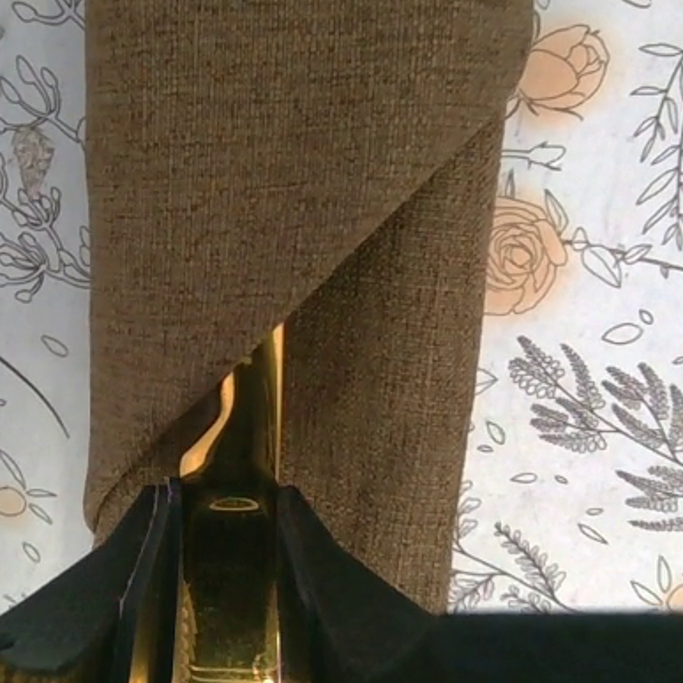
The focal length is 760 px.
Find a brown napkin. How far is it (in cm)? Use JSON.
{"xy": [299, 85], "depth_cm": 14.3}
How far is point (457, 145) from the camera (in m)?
0.151
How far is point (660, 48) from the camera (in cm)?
15.6
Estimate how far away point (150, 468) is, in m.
0.154
